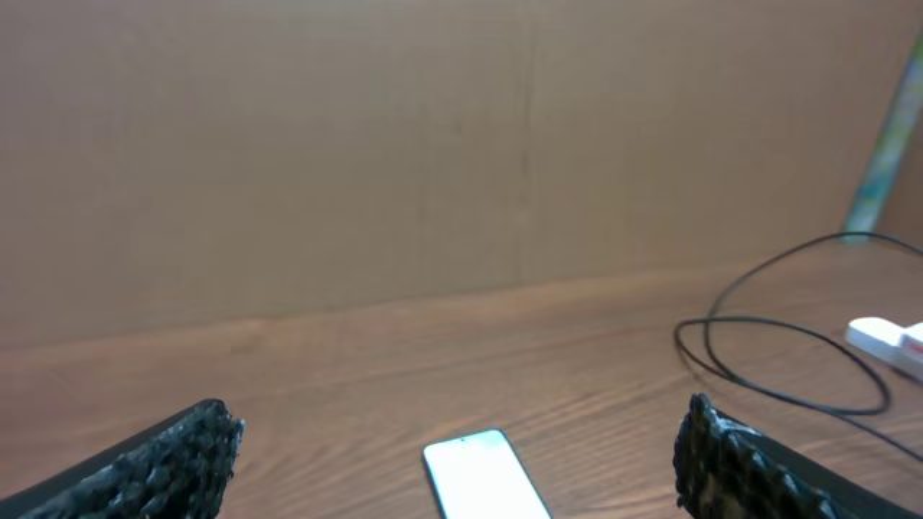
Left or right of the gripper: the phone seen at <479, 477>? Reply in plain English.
From what I can see, right.

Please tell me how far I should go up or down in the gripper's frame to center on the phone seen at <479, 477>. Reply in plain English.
Approximately 25.0 cm down.

